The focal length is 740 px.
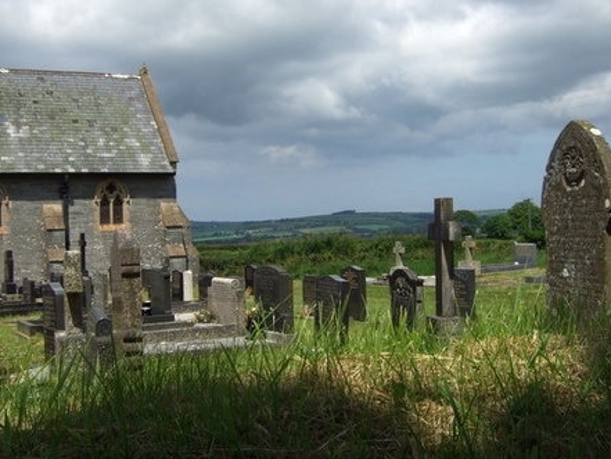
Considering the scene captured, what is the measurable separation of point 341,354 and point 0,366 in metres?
7.18

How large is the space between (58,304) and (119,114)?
839 inches

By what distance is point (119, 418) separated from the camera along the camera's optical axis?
3.47m

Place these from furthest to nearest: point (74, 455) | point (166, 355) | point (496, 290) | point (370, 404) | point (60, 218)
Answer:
point (60, 218) > point (496, 290) > point (166, 355) > point (370, 404) > point (74, 455)

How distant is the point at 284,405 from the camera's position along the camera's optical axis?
3.68 metres

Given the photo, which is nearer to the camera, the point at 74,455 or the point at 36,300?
the point at 74,455

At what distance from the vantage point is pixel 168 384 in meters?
3.97

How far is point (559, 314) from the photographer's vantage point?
552 cm

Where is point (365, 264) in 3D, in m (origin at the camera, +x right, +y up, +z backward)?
(2.65, -1.54, -33.27)

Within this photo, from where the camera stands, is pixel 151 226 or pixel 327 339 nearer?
pixel 327 339

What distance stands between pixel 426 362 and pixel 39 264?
29339mm

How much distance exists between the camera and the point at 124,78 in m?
35.5

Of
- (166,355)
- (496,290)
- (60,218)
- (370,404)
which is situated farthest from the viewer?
(60,218)

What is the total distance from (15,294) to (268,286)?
43.0 ft

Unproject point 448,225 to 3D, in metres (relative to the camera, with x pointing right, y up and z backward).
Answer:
(2.03, 0.06, -10.63)

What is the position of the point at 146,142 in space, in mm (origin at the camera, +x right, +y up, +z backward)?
(-7231, 3959, -33334)

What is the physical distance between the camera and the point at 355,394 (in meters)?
3.86

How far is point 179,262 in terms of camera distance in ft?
102

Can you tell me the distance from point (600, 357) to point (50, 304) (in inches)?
504

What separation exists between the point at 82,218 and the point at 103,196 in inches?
52.1

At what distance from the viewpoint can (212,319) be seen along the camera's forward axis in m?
16.1

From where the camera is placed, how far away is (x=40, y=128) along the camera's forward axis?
3195 cm
